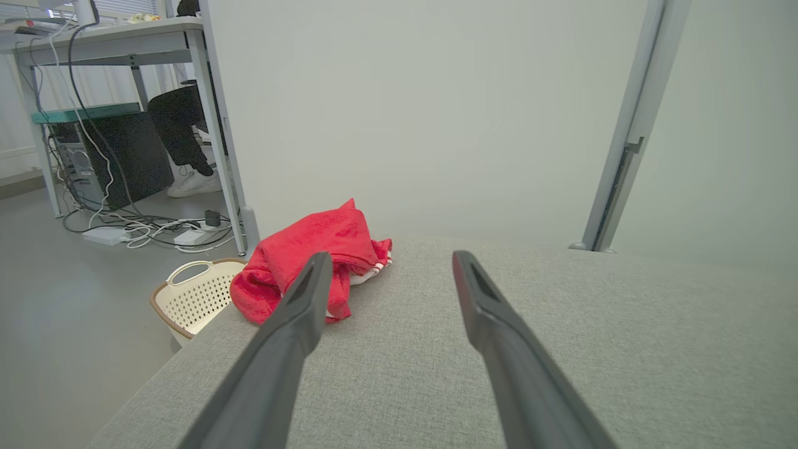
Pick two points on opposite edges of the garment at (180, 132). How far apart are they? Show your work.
True span ~ 40.7 cm
Endpoints: (171, 91), (187, 163)
Span in the image = sqrt((187 - 171)**2 + (163 - 91)**2) = 74 px
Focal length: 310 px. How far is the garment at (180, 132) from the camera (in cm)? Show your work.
Depth = focal length * true span / span in the image = 310 * 40.7 / 74 = 170.5 cm
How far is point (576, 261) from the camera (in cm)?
42.4
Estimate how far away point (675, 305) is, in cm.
32.5
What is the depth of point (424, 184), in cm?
79.0
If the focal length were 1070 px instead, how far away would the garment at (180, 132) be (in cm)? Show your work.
Depth = focal length * true span / span in the image = 1070 * 40.7 / 74 = 588.5 cm
